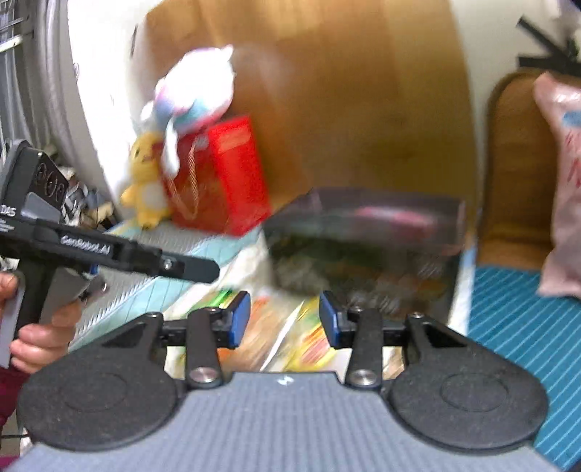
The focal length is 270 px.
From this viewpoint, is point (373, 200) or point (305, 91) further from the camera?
point (305, 91)

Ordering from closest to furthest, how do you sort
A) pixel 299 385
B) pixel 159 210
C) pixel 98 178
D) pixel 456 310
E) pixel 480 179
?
pixel 299 385, pixel 456 310, pixel 480 179, pixel 159 210, pixel 98 178

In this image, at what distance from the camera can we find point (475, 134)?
265 millimetres

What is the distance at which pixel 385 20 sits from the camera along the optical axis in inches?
9.78

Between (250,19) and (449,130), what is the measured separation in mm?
370

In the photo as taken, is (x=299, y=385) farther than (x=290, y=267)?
No

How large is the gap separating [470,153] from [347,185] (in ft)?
0.665

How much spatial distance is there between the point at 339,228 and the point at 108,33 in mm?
998

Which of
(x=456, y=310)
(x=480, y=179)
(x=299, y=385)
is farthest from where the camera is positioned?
(x=480, y=179)

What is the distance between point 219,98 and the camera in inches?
15.84

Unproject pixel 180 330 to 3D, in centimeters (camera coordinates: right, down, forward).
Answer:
(-3.4, 3.3, 8.2)

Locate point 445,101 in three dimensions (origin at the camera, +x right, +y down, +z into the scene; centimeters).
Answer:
(19.8, -16.1, 26.1)

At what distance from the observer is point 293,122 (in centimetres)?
42.3

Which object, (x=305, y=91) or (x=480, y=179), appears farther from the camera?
(x=305, y=91)

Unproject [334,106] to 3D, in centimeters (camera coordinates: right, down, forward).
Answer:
(7.5, -18.5, 36.3)

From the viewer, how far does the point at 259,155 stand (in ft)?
1.649

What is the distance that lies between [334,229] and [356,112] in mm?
198

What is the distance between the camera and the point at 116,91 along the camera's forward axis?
2.286 ft

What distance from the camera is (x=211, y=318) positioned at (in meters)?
0.089

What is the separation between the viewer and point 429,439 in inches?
1.32

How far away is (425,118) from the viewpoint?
292 mm

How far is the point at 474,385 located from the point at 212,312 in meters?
0.085

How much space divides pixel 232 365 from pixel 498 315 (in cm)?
25.4
